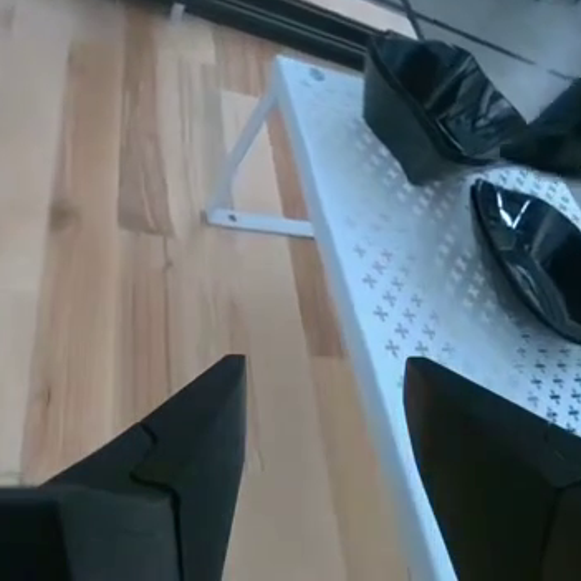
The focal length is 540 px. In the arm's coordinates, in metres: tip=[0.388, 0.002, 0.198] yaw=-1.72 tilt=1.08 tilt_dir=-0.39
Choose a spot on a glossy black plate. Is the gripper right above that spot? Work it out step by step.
Glossy black plate: pixel (542, 257)
Going straight down, the gripper lands at: (120, 565)
Offset right in the image ≈ 0.161 m
Offset up in the image ≈ 0.130 m
Image right, in the arm's axes = (cos(yaw), sin(yaw)) = (cos(-1.72), sin(-1.72)) = (-0.149, -0.989)
Image up, in the arm's axes = (-sin(yaw), cos(yaw)) = (0.989, -0.149)
Move = offset right * image right + offset up * image up = 0.161 * (-0.149, -0.989) + 0.130 * (0.989, -0.149) = (0.105, -0.179) m
Goal = tip + move = (0.388, 0.002) + (0.105, -0.179) = (0.493, -0.177) m
Length of the move = sqrt(0.105^2 + (-0.179)^2) = 0.208 m
Lined up (within 0.02 m)? 0.208 >= 0.02, so no
